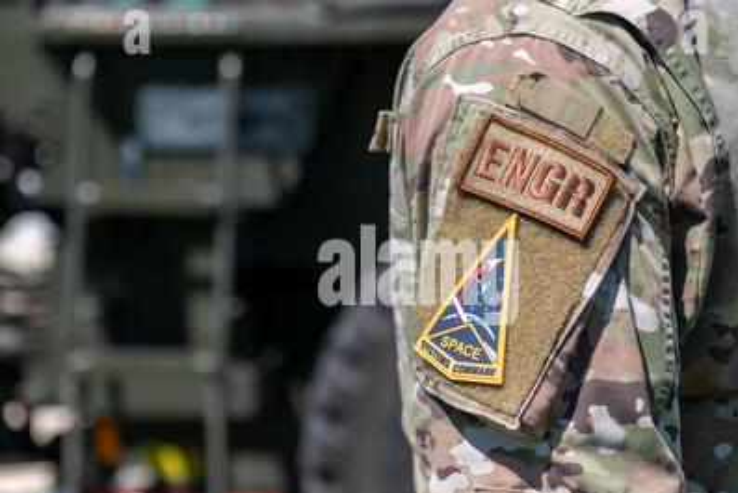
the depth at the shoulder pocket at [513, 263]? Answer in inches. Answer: 46 inches
